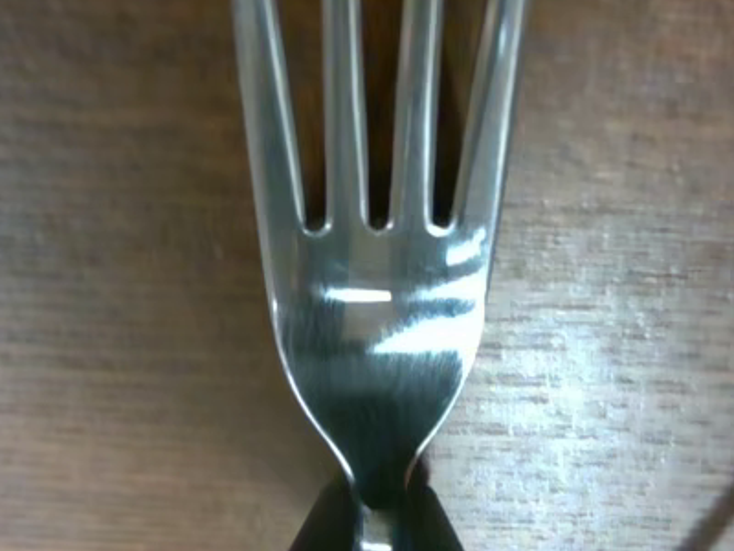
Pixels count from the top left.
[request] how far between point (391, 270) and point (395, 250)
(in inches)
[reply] 0.1 inches
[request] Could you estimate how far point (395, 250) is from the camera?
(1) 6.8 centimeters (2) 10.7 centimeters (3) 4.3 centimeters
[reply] (1) 6.8 centimeters
